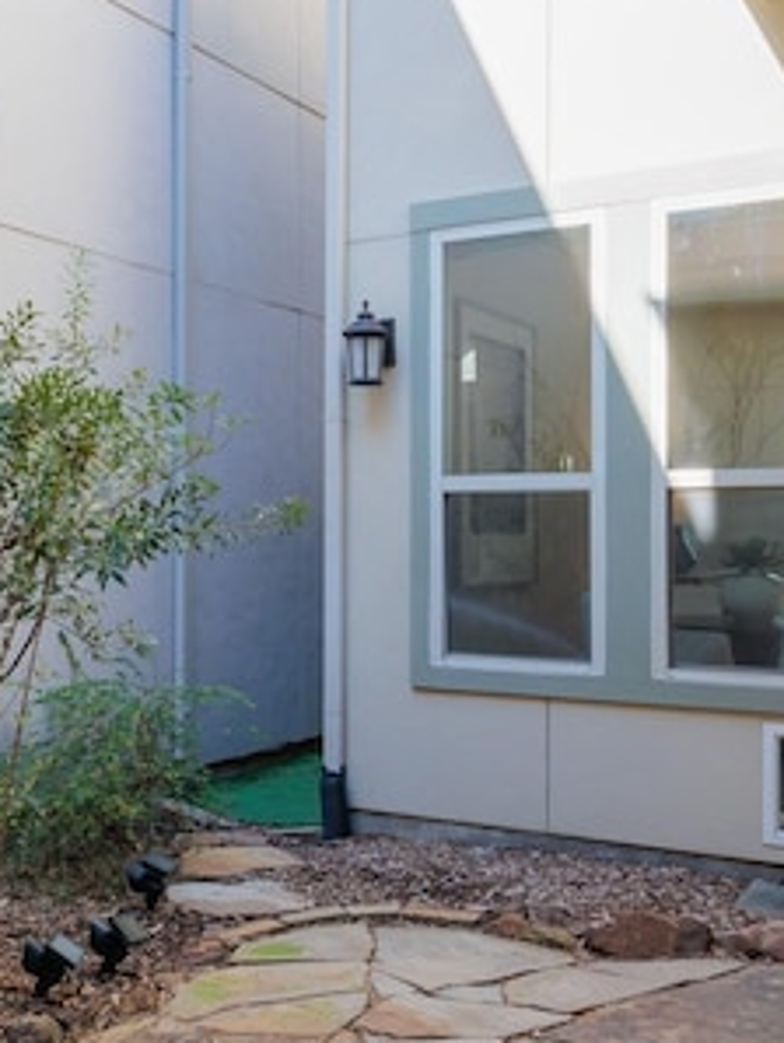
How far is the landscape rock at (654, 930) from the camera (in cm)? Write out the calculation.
Opposite edges: (580, 935), (713, 935)
Actual size ≈ 38.2 cm
Size in pixels = 713 − 580 = 133 px
Focal length ≈ 1330 px
Depth = focal length × actual size ÷ size in pixels = 1330 × 38.2 ÷ 133 = 382.0 cm
